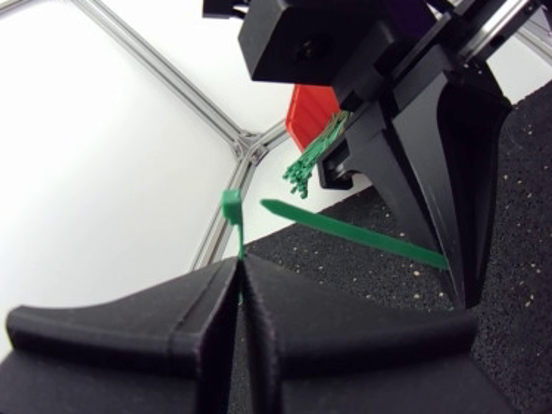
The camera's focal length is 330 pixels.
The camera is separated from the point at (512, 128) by 305 millimetres.
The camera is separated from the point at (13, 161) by 454 millimetres.
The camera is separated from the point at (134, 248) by 591 millimetres.
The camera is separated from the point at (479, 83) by 120 millimetres.
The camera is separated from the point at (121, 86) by 697 millimetres.
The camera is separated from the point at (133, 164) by 654 millimetres.
